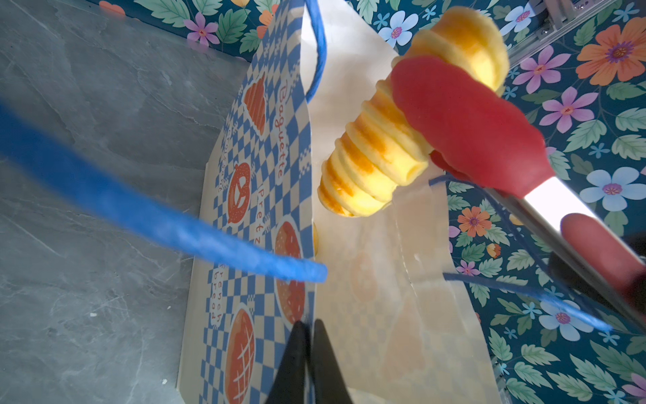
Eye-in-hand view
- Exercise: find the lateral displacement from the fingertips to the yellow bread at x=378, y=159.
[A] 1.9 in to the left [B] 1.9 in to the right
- [B]
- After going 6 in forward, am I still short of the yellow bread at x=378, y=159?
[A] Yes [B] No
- [B]
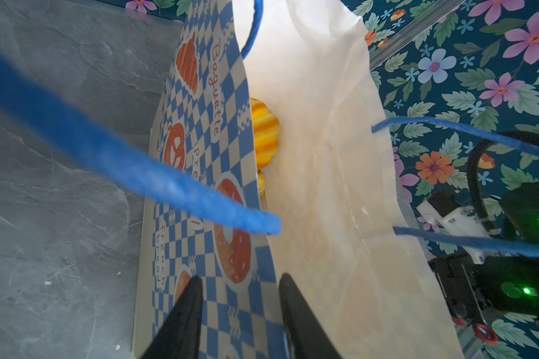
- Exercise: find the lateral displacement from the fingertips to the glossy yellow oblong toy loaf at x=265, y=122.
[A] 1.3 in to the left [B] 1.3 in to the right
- [B]
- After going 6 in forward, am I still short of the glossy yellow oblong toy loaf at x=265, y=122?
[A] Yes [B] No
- [A]
